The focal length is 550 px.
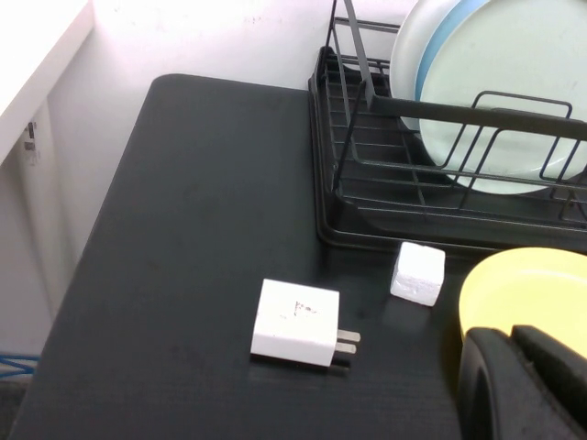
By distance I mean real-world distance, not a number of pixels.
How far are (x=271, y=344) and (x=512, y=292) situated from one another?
0.686 ft

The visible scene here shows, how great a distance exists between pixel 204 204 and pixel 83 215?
417mm

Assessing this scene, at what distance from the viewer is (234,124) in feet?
1.968

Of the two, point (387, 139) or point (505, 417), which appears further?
point (387, 139)

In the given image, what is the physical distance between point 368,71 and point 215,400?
9.84 inches

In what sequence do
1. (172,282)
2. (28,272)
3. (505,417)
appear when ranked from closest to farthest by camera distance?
(505,417), (172,282), (28,272)

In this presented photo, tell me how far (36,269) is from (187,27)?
435 mm

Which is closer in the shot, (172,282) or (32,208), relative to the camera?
(172,282)

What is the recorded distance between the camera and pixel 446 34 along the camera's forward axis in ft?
1.492

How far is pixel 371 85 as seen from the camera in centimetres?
38.7

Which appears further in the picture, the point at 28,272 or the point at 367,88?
the point at 28,272

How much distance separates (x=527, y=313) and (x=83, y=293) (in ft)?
1.088

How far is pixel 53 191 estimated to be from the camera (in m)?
0.753

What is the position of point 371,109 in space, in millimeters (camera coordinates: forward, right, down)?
(381, 55, -81)

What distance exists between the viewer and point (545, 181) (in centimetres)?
49.5

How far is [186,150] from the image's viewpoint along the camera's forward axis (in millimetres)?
548

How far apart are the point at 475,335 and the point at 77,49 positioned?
63.1 centimetres

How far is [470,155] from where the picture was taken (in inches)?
20.06

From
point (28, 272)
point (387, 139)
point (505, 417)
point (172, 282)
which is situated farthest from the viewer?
point (28, 272)

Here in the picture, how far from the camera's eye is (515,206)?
1.682 ft

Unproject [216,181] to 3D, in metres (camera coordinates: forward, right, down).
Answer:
(0.516, -0.068, -0.044)

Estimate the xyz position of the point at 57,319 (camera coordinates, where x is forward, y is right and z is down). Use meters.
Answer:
(0.372, -0.155, 0.061)

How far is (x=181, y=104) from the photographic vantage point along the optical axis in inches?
24.31
